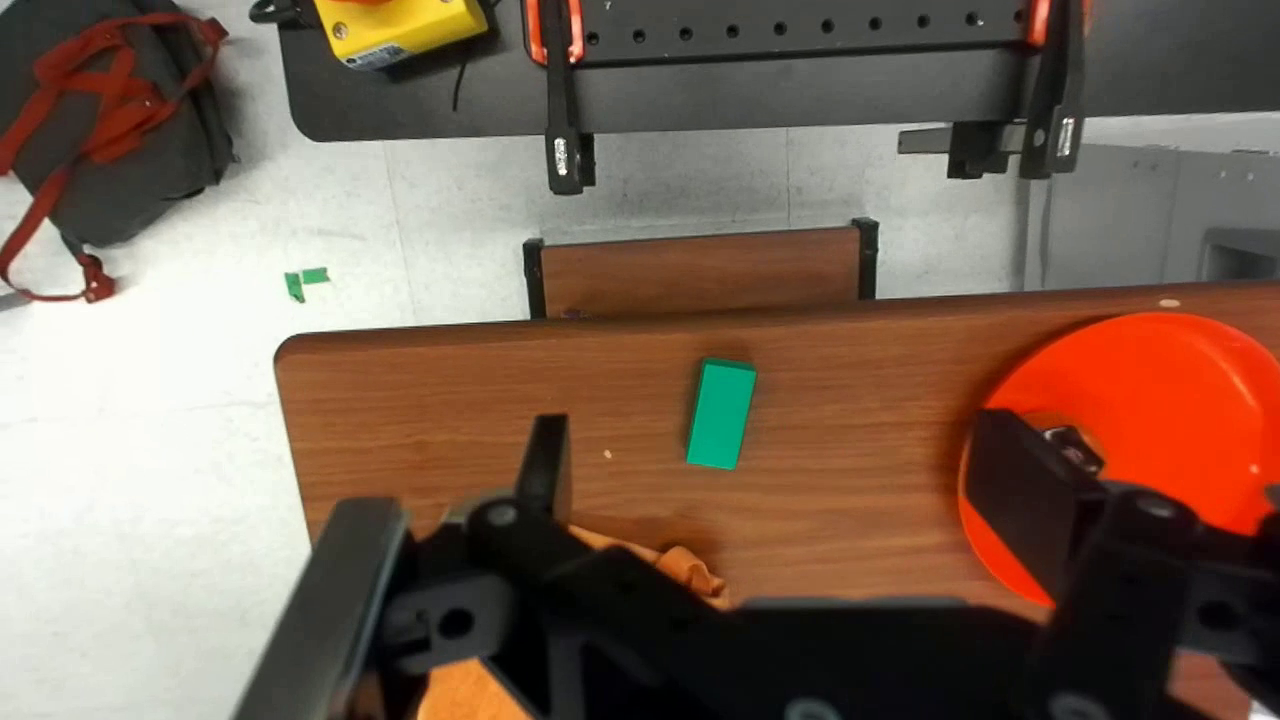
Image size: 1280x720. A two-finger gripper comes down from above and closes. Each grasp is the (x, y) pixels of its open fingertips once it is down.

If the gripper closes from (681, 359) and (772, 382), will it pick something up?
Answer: Yes

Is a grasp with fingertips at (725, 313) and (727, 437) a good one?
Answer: No

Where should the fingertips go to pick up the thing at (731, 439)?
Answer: [[675, 404], [762, 418]]

